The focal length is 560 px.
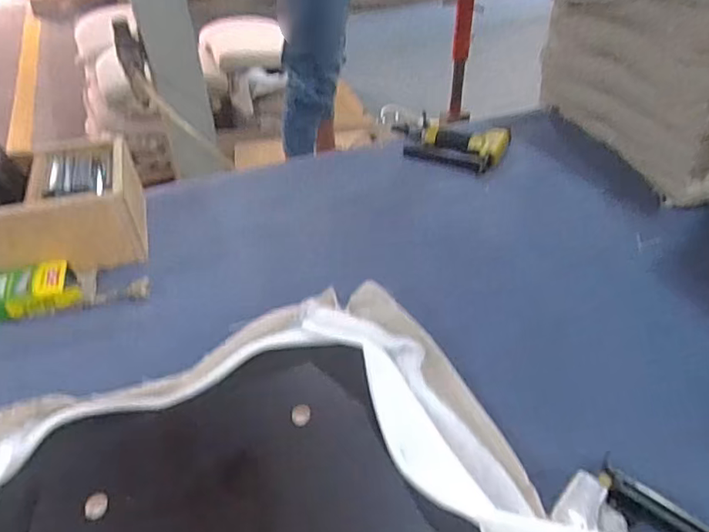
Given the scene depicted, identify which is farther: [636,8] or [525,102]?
[525,102]

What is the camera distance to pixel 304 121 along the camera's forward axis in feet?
5.110

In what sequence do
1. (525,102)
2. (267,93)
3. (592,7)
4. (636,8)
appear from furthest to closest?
(267,93), (525,102), (592,7), (636,8)

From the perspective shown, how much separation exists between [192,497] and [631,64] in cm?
103.0

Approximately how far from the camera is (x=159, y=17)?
1.372m

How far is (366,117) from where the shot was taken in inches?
106.32

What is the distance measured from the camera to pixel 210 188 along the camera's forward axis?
1082 mm

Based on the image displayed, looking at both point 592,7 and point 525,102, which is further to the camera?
point 525,102

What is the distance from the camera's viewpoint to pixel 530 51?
1.712 metres

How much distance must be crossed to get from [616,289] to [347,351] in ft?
1.611

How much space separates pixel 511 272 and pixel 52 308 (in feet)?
2.321

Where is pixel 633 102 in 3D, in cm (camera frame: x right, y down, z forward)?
(54.5, -31.9, 106.8)

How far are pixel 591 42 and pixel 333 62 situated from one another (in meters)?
0.658

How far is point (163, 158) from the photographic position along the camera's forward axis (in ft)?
7.681

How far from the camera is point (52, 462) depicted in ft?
1.995

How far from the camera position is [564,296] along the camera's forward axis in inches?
34.90

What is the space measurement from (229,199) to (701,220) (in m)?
0.858

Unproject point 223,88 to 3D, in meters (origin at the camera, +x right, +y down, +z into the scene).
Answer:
(-0.567, -0.771, 2.484)

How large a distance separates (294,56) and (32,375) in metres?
1.015

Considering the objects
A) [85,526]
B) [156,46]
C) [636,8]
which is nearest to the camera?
[85,526]

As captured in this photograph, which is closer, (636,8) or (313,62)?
(636,8)

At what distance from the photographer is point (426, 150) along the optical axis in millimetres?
1169

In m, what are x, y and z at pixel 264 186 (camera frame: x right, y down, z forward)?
(-0.171, -0.153, 1.093)
